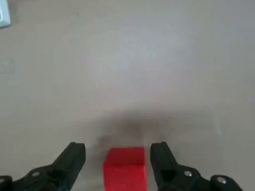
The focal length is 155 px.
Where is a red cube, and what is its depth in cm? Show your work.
Location: (124, 167)
Edges: (102, 170), (145, 168)
Span in pixels = √((145 − 102)² + (170 − 168)²) = 43 px
Physical span ≈ 4.9 cm
Distance from the camera = focal length × physical span ÷ span in pixels = 155 × 4.9 ÷ 43 = 17.7 cm
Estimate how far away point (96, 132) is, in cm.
22.2
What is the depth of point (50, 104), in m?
0.224
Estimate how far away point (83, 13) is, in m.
0.212
